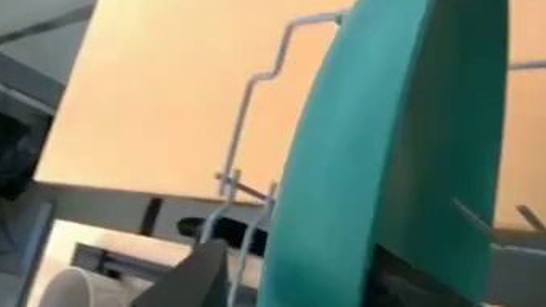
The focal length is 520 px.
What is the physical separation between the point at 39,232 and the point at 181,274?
2541 millimetres

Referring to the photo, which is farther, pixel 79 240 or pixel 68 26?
pixel 68 26

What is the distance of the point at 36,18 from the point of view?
11.158 feet

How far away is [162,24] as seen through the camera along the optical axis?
0.769m

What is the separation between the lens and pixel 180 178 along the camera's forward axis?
610 millimetres

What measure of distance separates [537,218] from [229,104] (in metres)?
0.351

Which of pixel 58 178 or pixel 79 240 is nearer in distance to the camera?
pixel 79 240

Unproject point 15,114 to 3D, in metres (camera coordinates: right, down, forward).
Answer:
(-1.298, -0.197, 2.535)

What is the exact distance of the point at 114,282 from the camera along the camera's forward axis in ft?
1.739

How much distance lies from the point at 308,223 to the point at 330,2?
50.2 centimetres

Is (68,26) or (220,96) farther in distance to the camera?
(68,26)

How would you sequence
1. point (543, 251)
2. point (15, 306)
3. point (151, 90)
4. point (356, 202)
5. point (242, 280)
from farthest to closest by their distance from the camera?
point (15, 306) → point (151, 90) → point (242, 280) → point (543, 251) → point (356, 202)

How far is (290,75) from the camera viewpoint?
22.07 inches

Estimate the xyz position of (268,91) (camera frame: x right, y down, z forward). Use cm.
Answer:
(-0.6, -6.7, 57.2)

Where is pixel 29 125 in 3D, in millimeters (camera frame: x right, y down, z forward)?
(-1222, -140, 2531)

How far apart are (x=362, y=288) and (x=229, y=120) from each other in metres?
0.514

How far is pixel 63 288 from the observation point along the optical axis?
1.725 feet

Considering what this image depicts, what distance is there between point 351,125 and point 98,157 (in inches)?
27.45

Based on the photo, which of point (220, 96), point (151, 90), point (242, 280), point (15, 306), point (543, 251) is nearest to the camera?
point (543, 251)

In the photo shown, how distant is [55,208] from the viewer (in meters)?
2.339

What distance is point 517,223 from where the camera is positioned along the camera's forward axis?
0.364m

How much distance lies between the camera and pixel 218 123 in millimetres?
604

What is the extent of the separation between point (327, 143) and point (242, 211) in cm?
43.5
